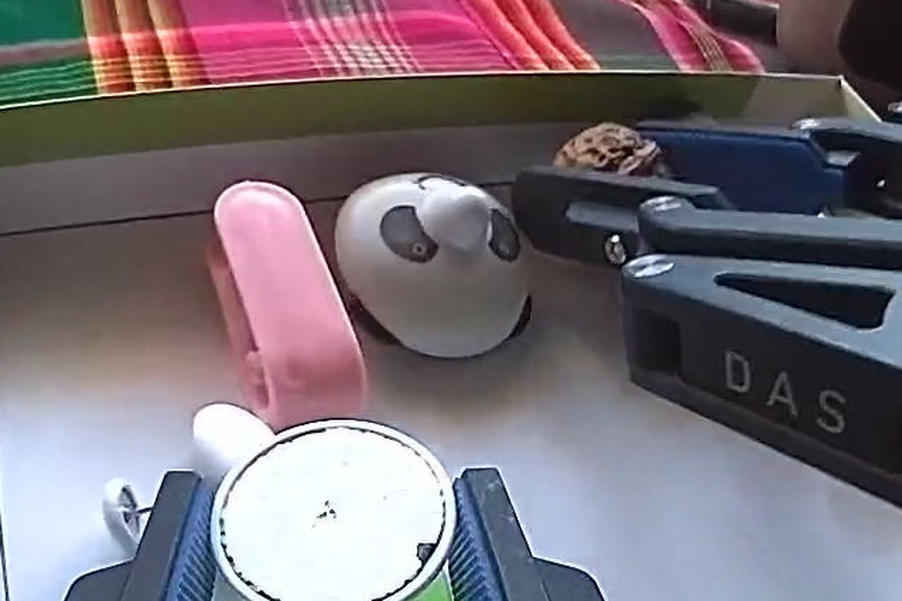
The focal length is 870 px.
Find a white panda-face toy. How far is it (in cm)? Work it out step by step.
Pixel: (436, 262)
Edge pixels: (432, 174), (432, 358)
Size in the image = 358 - 174 = 184 px
Actual size ≈ 3.8 cm
Distance from the camera = focal length * actual size / size in the image = 870 * 3.8 / 184 = 18.0 cm
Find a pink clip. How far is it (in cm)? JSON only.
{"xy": [280, 304], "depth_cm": 15.3}
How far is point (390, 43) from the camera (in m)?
0.262
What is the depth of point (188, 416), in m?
0.162
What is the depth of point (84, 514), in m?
0.145
